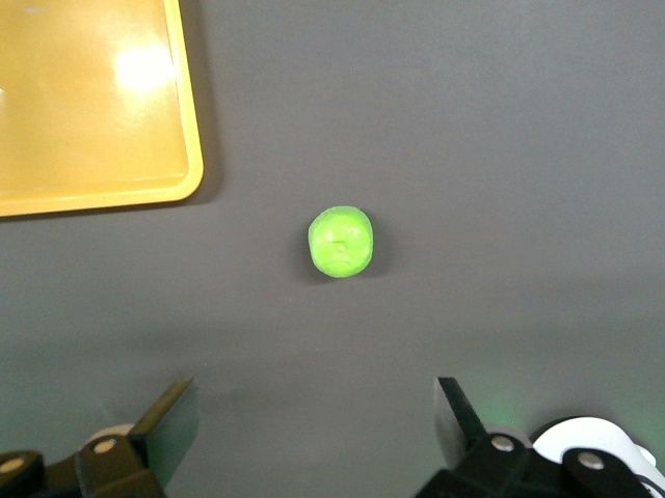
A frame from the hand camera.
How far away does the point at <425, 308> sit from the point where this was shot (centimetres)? Estimated at 48.6 centimetres.
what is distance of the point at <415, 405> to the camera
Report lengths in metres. The camera is 0.514 metres from the point at <415, 405>.
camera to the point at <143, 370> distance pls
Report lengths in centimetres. Somewhere near 49.8 centimetres.
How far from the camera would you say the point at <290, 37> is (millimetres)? 418 millimetres or so.
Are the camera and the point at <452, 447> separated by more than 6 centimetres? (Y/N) Y
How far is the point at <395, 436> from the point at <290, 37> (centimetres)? 49.5 centimetres
